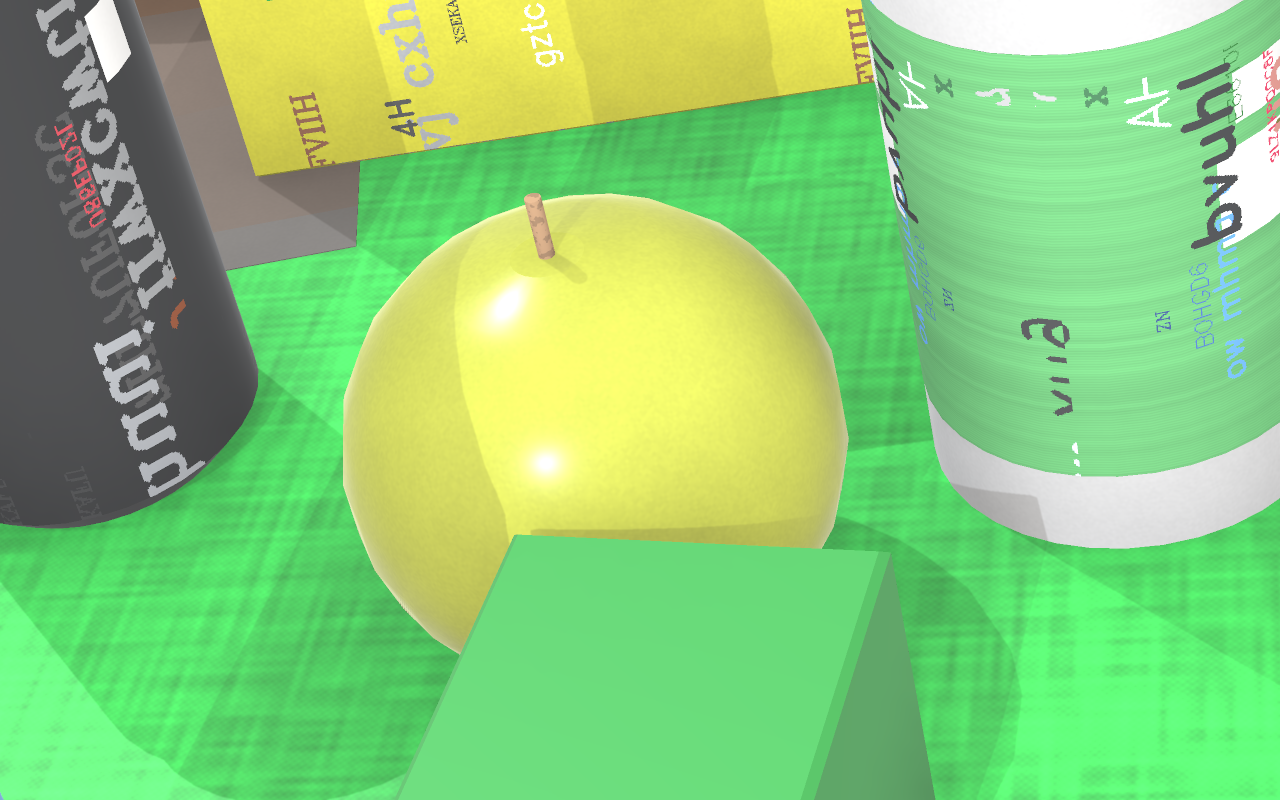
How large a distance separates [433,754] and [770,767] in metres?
0.045

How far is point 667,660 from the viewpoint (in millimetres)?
383

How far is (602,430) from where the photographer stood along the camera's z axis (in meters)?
0.413

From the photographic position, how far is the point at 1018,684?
0.444 m

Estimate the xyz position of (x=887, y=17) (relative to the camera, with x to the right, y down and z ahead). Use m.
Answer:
(0.036, -0.055, 0.424)

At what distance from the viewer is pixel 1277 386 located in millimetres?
453

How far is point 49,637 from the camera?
496 millimetres

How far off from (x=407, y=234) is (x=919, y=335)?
13.8 cm

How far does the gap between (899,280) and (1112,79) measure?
124 millimetres

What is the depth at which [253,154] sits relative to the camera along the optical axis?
23.40 inches

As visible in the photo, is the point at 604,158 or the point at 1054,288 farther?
the point at 604,158

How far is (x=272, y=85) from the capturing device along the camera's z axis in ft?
1.916

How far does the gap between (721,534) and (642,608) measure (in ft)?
0.105

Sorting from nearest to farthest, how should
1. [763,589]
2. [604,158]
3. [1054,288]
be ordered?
[763,589] < [1054,288] < [604,158]

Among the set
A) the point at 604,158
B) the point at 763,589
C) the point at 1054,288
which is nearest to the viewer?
the point at 763,589

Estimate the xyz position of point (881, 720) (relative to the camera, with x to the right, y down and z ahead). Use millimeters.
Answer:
(32, 43, 391)

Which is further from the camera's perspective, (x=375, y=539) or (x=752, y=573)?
(x=375, y=539)

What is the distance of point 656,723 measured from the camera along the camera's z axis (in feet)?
1.227

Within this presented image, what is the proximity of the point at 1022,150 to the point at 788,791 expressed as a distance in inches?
4.30

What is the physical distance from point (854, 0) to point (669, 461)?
18.2cm

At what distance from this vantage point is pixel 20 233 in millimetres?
475

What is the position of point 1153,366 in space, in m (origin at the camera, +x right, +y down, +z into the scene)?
(0.077, -0.005, 0.441)
